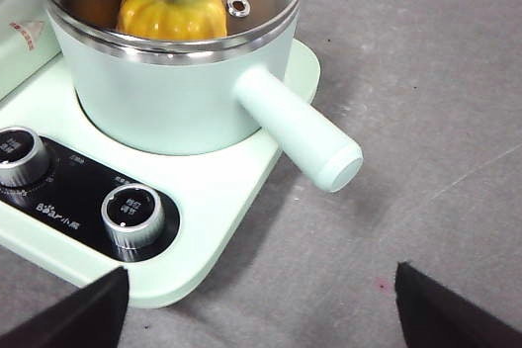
the pumpkin near <173, 11> gripper-relative location (meters; count left and down and forward as positive)	(+0.061, -0.064, +0.225)
